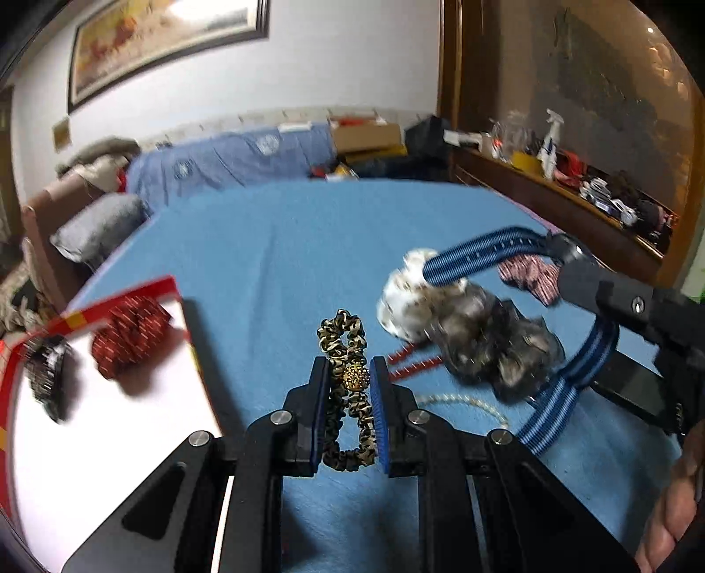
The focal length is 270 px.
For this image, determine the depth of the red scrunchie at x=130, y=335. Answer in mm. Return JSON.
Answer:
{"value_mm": 167}
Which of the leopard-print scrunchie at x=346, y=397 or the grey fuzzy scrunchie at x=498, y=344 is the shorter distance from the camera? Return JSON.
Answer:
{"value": "leopard-print scrunchie"}
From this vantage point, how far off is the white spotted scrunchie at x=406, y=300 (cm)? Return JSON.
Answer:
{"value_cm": 19.5}
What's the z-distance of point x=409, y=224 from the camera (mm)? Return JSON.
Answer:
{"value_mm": 422}
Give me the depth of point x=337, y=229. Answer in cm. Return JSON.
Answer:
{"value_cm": 39.5}
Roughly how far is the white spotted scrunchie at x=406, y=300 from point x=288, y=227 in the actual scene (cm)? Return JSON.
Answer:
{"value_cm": 26.9}
